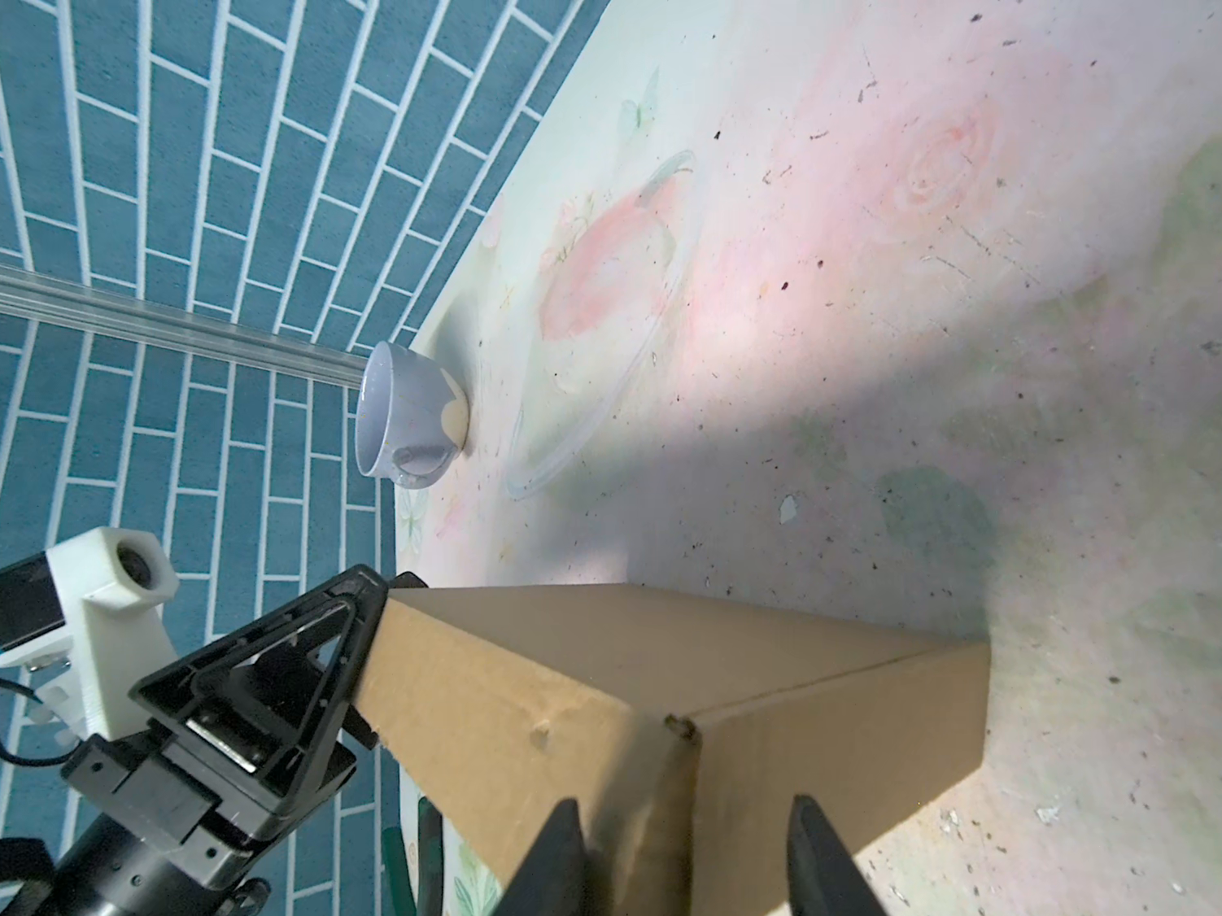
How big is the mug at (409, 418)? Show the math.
True size ≈ 11.3 cm
Edges: (390, 479), (429, 359)
Size in the image = √((429 - 390)² + (479 - 359)²) = 126 px
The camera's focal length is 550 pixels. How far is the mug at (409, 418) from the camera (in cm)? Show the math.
Depth = focal length · true size / size in the image = 550 · 11.3 / 126 = 49.3 cm
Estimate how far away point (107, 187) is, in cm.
51.0
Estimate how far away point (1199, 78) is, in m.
0.163
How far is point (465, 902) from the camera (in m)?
0.463
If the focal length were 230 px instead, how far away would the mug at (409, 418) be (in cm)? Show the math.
Depth = focal length · true size / size in the image = 230 · 11.3 / 126 = 20.6 cm
